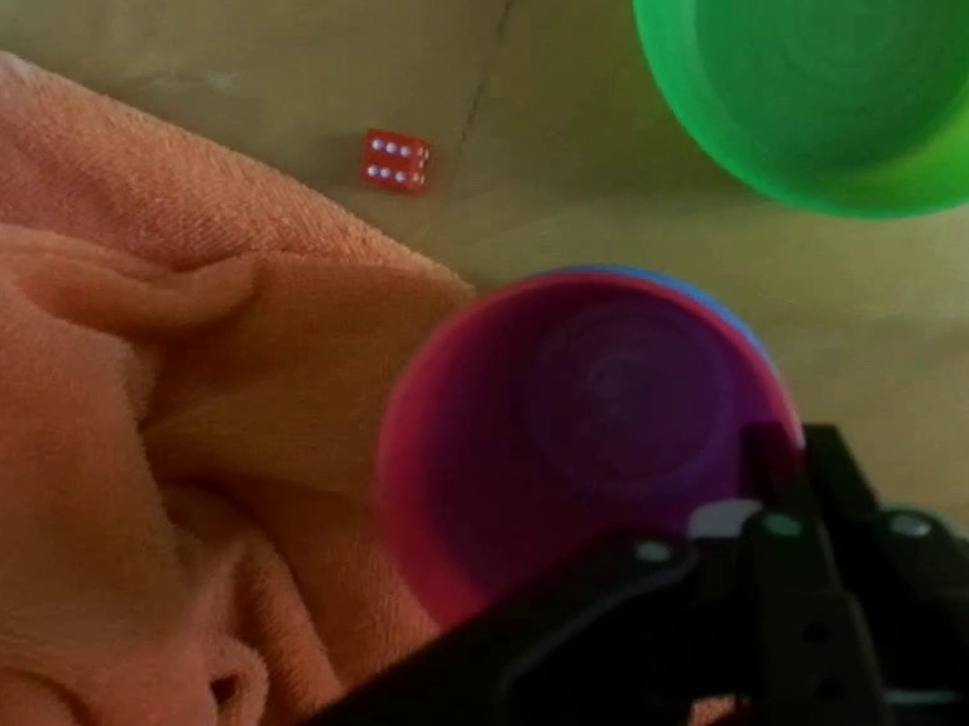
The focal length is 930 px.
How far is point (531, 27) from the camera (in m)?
0.265
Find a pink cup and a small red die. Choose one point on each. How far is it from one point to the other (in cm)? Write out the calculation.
Pink cup: at (485, 441), depth ≈ 20.3 cm
Small red die: at (396, 160), depth ≈ 25.8 cm
Offset in the image plane ≈ 8.2 cm
Depth offset = 25.8 - 20.3 = 5.5 cm
Total distance = √(offset in the image plane² + depth offset²) = √(8.2² + 5.5²) = 9.9 cm
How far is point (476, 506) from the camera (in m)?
0.197
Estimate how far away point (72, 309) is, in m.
0.232
